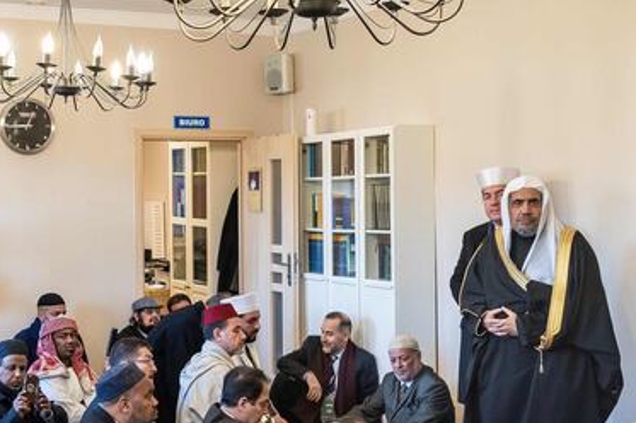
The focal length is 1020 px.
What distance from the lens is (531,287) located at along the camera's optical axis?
16.1 feet

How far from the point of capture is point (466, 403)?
509 centimetres

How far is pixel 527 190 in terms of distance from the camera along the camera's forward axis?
501 cm

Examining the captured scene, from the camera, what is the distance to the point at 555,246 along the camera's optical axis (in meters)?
4.97

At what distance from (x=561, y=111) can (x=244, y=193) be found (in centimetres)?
329

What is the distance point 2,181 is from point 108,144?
2.90ft

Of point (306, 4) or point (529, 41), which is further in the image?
point (529, 41)

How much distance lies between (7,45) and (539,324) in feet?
10.2

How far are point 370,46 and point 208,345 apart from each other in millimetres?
3328

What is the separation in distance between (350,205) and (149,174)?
4177mm

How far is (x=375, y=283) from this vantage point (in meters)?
6.83

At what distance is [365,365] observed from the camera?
6383mm

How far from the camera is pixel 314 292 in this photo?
7.62 meters

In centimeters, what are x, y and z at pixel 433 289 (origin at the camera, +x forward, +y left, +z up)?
(679, -76, -52)

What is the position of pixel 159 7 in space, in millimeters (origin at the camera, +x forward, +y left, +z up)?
(7835, 1218, 1554)

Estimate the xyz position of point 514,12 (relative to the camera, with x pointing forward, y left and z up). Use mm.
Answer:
(6216, -1142, 1159)

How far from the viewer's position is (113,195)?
7.86 meters

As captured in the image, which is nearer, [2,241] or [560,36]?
[560,36]

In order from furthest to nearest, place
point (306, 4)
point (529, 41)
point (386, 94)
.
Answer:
point (386, 94) > point (529, 41) > point (306, 4)

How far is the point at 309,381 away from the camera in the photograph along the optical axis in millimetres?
5941

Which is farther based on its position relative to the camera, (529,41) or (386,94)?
(386,94)

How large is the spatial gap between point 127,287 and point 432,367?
269cm

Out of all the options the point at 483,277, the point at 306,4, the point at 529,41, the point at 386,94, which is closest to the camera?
the point at 306,4
